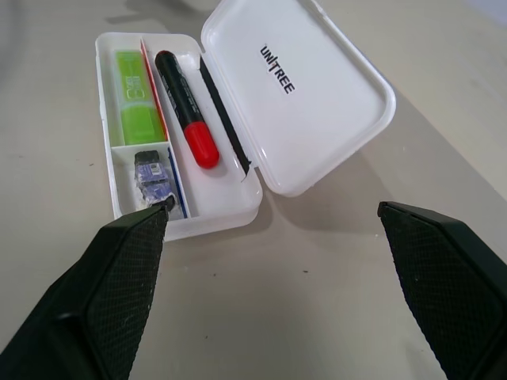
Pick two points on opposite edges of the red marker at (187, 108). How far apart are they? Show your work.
Physical span ≈ 1.7 cm
Endpoints: (176, 114), (197, 105)
Span in the image = √((197 − 176)² + (114 − 105)²) = 23 px
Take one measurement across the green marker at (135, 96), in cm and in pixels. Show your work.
Physical span ≈ 2.4 cm
Endpoints: (117, 100), (151, 94)
Span in the image = √((151 − 117)² + (100 − 94)²) = 35 px
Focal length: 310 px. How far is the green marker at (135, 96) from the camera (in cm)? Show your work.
Distance from the camera = focal length × physical span ÷ span in the image = 310 × 2.4 ÷ 35 = 21.3 cm
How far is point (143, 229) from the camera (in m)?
0.081
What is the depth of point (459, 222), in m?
0.074
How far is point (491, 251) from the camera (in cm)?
6.5
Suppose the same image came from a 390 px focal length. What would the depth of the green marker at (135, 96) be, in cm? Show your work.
Distance from the camera = focal length × physical span ÷ span in the image = 390 × 2.4 ÷ 35 = 26.7 cm
